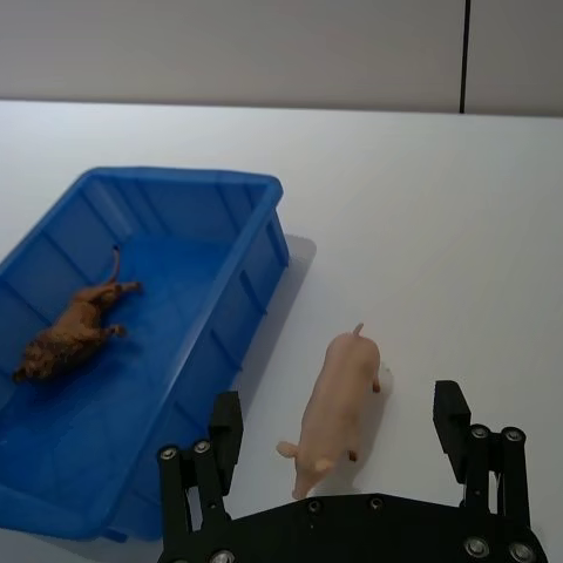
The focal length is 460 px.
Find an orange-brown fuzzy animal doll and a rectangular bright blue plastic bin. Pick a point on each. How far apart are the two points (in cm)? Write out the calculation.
Orange-brown fuzzy animal doll: pixel (67, 336), depth ≈ 32.0 cm
Rectangular bright blue plastic bin: pixel (180, 177), depth ≈ 35.1 cm
Difference in the image plane ≈ 13.6 cm
Depth difference = 35.1 - 32.0 = 3.1 cm
Total distance = sqrt(difference in the image plane^2 + depth difference^2) = sqrt(13.6^2 + 3.1^2) = 13.9 cm
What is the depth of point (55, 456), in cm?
30.0
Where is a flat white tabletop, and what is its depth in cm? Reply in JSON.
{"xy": [536, 235], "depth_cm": 34.6}
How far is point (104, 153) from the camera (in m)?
0.540
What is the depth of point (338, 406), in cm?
24.2
